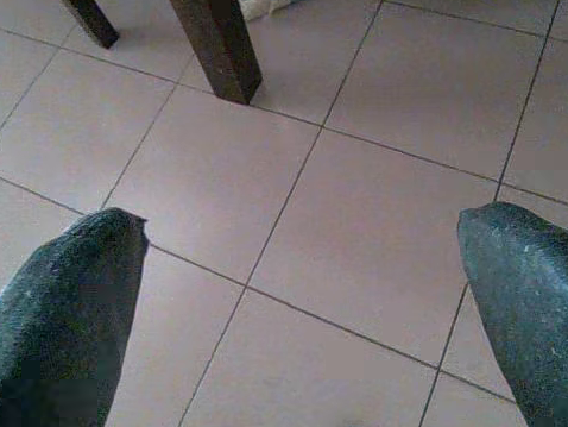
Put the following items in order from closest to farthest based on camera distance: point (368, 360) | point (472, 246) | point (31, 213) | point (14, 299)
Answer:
1. point (14, 299)
2. point (472, 246)
3. point (368, 360)
4. point (31, 213)

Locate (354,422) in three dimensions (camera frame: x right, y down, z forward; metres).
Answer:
(0.091, 0.268, 0.626)

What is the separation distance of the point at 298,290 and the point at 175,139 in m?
0.343

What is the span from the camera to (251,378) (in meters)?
0.670

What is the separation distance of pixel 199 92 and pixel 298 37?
0.206 meters

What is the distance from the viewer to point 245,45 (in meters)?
0.757

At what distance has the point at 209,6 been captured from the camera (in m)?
0.629

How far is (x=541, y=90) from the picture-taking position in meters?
0.757

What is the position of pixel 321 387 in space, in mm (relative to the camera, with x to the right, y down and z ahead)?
(50, 231, 650)

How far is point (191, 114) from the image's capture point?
84.6cm

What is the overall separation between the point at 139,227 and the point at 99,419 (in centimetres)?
3.5

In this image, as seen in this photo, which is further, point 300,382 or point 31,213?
point 31,213

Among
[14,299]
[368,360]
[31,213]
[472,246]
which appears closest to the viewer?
[14,299]

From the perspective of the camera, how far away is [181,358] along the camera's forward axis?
0.696 meters

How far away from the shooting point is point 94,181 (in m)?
0.833

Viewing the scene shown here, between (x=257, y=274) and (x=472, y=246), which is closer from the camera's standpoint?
(x=472, y=246)

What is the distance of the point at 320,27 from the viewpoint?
86.9cm

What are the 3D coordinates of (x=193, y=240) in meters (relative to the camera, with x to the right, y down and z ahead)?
(-0.143, 0.042, 0.761)

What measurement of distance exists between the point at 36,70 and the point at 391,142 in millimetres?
699

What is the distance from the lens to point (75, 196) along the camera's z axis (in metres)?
0.829

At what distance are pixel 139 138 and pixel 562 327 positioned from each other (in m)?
0.847

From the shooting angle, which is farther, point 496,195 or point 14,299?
point 496,195

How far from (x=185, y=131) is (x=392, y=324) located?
46.6 cm
